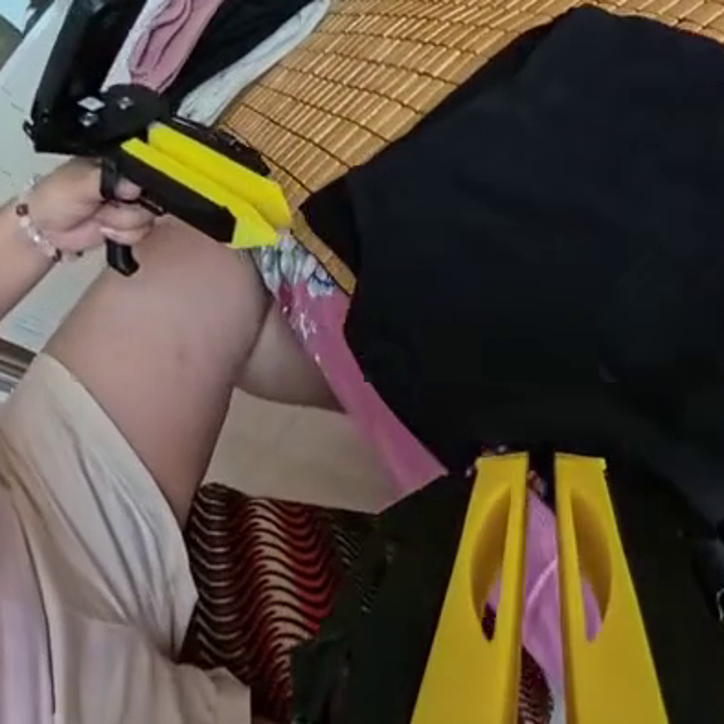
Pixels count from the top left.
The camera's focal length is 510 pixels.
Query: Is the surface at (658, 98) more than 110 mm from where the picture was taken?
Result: yep
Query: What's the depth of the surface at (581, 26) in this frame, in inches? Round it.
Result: I'd say 13 in.
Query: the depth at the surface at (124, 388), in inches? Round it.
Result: Looks like 15 in.
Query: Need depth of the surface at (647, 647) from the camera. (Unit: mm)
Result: That's 57 mm.
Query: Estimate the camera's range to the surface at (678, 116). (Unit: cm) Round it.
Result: 25 cm from the camera.
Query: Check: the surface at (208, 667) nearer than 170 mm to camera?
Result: nope
